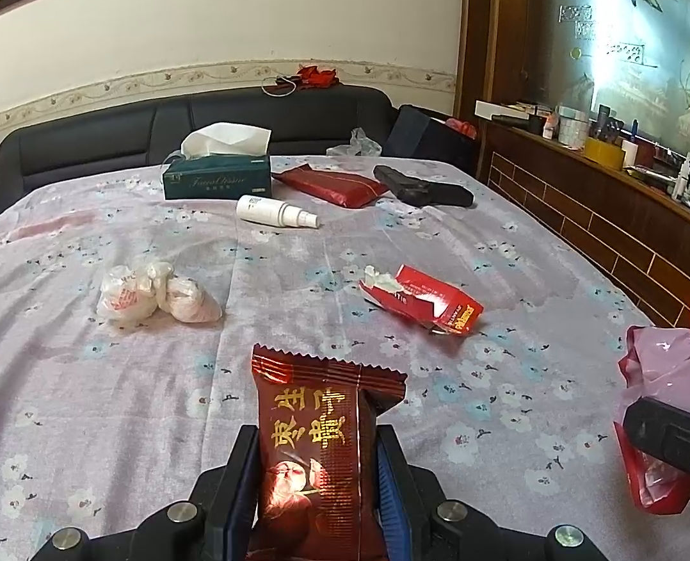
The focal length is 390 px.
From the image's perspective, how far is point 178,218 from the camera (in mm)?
443

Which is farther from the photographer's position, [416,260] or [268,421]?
[416,260]

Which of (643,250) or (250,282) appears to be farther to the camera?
(643,250)

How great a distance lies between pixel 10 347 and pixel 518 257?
0.498 m

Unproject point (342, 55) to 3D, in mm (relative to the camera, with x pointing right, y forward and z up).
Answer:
(7, 1593, 1035)

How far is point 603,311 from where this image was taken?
1.099ft

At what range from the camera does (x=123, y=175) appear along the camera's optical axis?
0.629 m

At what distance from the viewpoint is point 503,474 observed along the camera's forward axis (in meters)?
0.178

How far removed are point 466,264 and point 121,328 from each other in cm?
32.1

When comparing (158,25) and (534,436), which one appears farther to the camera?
(158,25)

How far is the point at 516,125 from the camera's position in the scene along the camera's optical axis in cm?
109.5

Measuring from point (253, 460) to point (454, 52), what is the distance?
80.27 inches

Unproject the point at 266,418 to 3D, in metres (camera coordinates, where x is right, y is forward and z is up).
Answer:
(-0.022, 0.106, -0.039)

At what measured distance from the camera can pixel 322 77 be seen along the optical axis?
1538mm

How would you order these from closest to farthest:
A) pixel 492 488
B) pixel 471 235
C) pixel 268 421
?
pixel 268 421 → pixel 492 488 → pixel 471 235

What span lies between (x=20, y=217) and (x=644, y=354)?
74.3 centimetres

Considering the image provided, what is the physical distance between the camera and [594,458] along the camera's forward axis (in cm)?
18.6

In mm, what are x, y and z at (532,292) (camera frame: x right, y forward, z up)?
(181, 349, -7)

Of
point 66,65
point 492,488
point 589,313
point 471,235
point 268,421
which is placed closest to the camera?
point 268,421

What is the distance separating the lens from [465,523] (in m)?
0.068

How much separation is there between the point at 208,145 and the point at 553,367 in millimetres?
490

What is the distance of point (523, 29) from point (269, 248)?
1415mm

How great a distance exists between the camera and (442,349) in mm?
267
